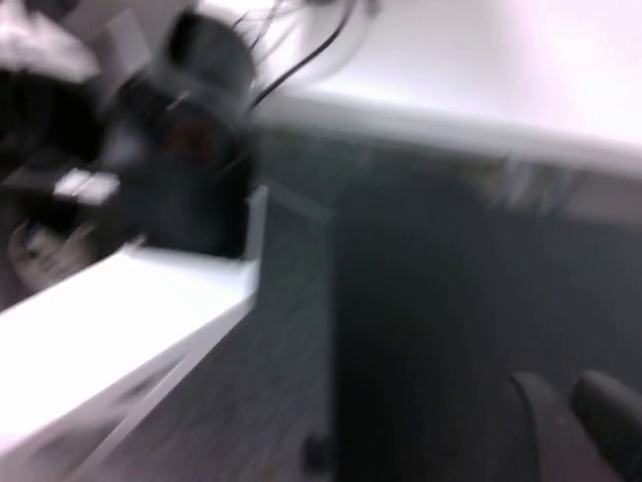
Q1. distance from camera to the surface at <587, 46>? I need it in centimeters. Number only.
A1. 67.1

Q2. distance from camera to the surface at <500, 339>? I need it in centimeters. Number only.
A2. 50.8

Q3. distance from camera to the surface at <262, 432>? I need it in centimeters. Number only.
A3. 108.9

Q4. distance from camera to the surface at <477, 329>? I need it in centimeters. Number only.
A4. 51.2

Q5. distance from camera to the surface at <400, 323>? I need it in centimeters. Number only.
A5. 50.6

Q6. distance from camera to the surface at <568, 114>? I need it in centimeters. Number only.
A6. 63.9

